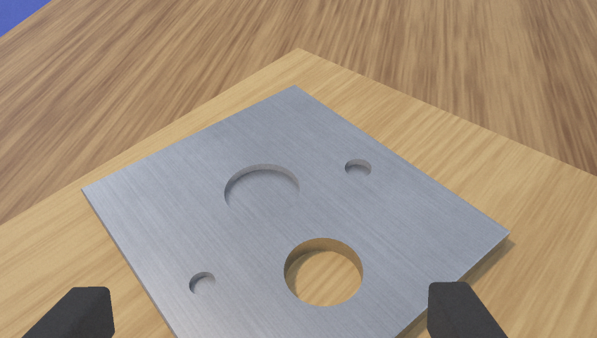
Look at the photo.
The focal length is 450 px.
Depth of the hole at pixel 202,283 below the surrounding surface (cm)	0.3
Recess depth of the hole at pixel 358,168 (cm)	0.4
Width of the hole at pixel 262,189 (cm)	3.2
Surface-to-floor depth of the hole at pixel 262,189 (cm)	0.4
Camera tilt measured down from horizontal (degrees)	45
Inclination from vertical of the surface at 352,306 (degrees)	90
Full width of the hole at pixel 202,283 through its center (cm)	0.9
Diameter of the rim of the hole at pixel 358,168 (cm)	1.2
